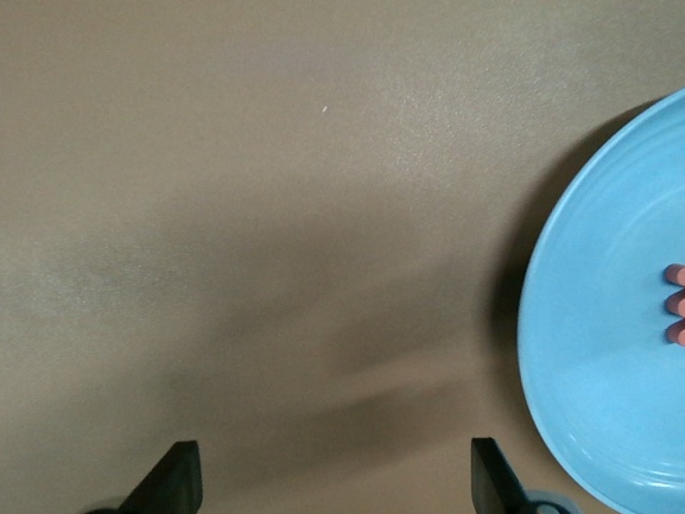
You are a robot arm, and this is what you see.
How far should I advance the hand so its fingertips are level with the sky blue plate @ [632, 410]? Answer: ~43 mm.
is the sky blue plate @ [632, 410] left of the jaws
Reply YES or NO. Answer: NO.
